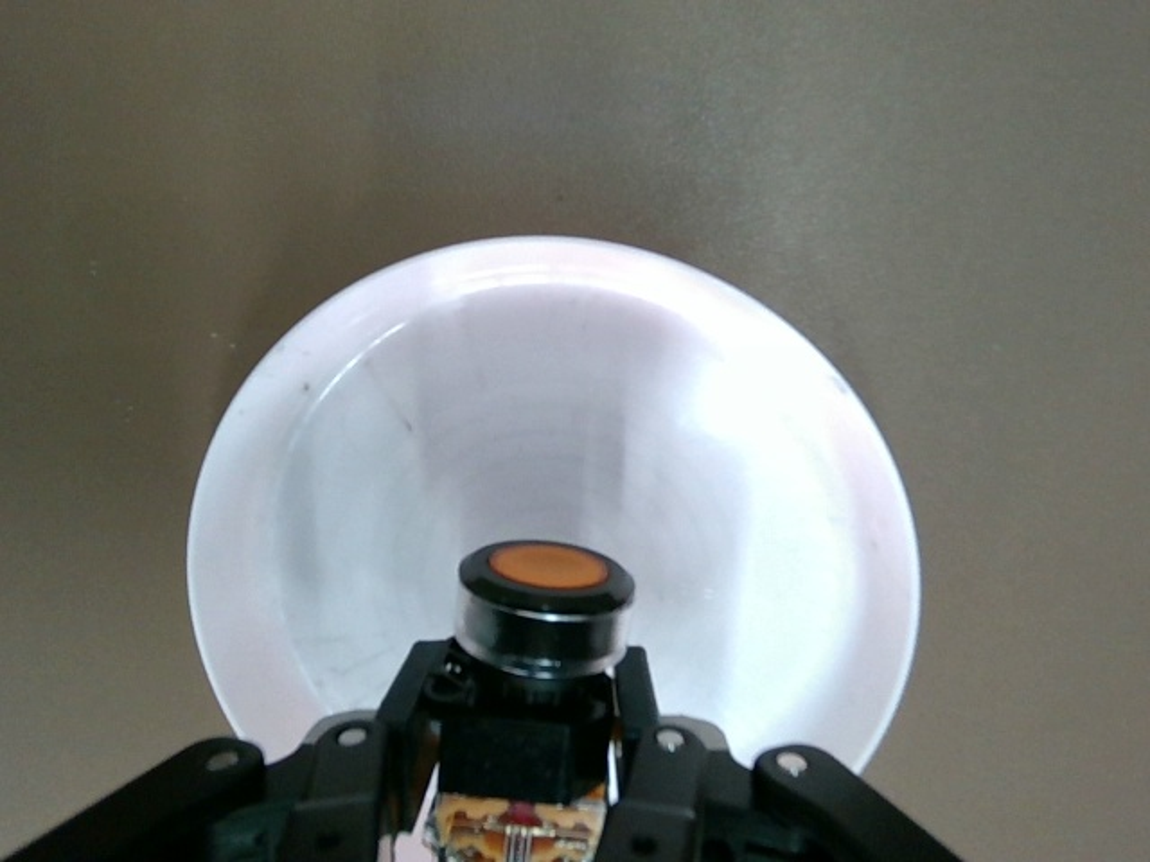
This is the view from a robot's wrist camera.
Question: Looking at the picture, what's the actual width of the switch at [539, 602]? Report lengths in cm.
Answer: Approximately 3 cm.

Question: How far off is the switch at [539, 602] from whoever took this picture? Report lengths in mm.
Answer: Looks like 123 mm.

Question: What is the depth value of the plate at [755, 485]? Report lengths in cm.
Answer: The depth is 18 cm.

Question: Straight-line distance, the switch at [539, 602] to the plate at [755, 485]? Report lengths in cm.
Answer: Roughly 8 cm in a straight line.

